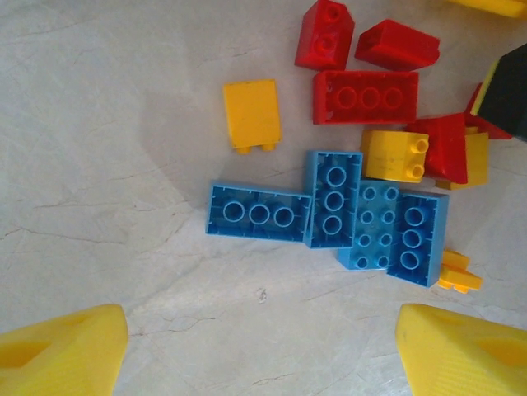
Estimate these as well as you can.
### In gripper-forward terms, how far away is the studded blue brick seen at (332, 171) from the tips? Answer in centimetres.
13.1 cm

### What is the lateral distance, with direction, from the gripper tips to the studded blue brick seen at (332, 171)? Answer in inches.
right by 1.9 in

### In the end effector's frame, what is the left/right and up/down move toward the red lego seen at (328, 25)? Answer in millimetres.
right by 39 mm / up by 81 mm

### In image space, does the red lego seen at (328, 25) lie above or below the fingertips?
above

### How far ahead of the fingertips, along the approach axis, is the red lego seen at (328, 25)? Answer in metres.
0.138 m

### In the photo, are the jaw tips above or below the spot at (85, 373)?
above

